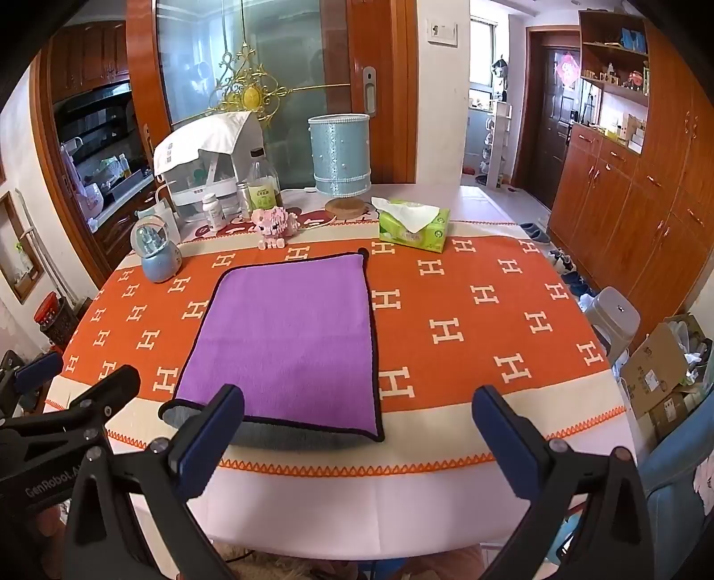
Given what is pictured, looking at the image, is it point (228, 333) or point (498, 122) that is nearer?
point (228, 333)

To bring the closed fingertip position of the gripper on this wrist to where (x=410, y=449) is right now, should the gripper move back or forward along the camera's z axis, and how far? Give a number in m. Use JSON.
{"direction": "forward", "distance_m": 0.145}

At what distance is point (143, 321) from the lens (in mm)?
430

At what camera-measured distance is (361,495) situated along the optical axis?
24.1 centimetres

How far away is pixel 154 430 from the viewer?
0.281m

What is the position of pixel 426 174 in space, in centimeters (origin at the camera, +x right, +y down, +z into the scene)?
(21.9, -42.6, 78.4)

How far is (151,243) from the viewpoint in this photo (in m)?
0.463

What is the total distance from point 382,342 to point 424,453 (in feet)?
0.547

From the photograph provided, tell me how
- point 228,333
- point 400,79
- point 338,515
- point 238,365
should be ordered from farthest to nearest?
point 400,79, point 228,333, point 238,365, point 338,515

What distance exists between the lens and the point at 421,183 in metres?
0.800

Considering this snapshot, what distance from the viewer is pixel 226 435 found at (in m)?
0.093

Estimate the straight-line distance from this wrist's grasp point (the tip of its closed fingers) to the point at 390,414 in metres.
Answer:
0.205

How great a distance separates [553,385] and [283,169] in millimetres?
911

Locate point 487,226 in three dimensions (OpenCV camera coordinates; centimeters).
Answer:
(32.0, -19.8, 59.8)

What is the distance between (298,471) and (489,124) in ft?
11.000

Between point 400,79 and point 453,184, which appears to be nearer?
point 400,79

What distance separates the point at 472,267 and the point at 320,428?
1.302 feet

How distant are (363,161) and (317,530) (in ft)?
2.118

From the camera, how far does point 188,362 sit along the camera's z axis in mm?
362

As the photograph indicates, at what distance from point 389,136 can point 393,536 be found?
35.33 inches

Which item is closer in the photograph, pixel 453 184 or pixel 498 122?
pixel 453 184

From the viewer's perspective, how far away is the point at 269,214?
523 mm

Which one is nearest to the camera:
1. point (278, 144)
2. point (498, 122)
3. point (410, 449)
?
point (410, 449)

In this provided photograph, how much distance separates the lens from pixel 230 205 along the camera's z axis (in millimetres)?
689

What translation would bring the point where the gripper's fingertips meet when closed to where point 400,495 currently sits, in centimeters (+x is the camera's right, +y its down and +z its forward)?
(4.5, 16.5, 10.9)

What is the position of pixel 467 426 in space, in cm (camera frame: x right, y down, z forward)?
(13.1, 14.4, 28.7)

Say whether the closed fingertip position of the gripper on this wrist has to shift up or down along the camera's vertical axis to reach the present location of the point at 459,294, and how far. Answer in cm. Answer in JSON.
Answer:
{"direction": "up", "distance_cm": 5.8}
